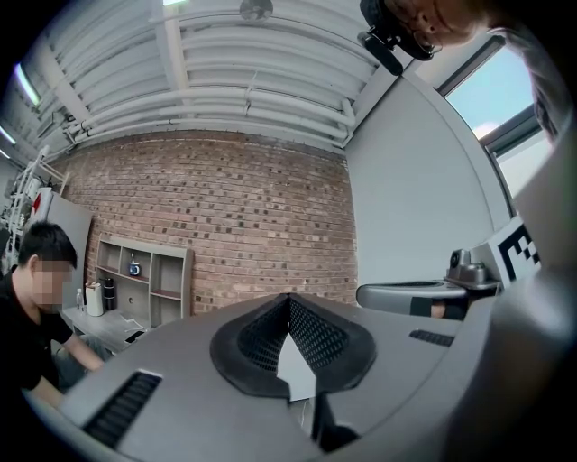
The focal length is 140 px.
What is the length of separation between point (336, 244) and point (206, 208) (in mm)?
1096

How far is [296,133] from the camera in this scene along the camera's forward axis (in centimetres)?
115.6

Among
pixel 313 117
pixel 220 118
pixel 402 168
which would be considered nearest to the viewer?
pixel 402 168

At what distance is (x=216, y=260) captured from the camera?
34.91 inches

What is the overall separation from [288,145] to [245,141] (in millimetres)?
421

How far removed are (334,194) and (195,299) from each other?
4.781 ft

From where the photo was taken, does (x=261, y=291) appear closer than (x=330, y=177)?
Yes

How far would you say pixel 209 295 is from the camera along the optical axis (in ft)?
2.703

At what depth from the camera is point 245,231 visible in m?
0.980

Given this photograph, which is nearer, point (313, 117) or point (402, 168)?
point (402, 168)

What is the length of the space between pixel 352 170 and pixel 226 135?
133.9 centimetres

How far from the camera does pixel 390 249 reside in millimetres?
873

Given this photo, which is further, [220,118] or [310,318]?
[220,118]

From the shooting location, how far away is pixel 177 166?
0.937 m

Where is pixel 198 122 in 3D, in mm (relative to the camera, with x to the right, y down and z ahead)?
(-820, -1011, 942)

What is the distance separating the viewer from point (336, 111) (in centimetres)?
113.6

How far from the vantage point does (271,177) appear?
1128 millimetres

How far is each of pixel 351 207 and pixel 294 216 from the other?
60.9cm

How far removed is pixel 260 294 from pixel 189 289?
1.627 ft

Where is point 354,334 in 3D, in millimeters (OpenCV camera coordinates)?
(32, 50, 52)

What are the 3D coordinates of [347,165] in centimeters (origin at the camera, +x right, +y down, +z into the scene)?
(69.4, -73.9, 139.4)

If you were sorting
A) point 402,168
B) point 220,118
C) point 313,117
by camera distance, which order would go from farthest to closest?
point 313,117, point 220,118, point 402,168

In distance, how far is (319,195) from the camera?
3.954ft
